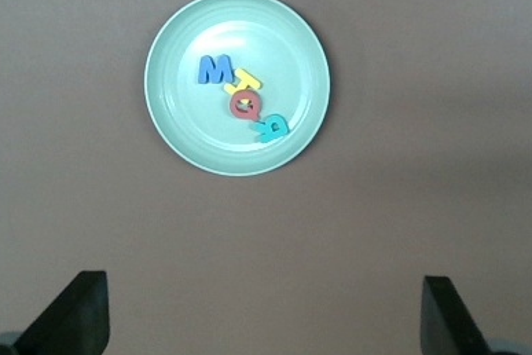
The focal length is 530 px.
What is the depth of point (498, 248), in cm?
61.6
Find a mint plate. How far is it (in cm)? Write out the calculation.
Position in the image: (186, 138)
Opposite edges: (145, 83), (330, 83)
Size in the image = 330 - 145 = 185 px
Actual size: about 20.0 cm
Distance = focal length * actual size / size in the image = 530 * 20.0 / 185 = 57.3 cm
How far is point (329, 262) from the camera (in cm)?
62.1
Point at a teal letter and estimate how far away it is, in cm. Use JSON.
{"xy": [274, 125], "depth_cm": 59.2}
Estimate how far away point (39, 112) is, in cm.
60.5
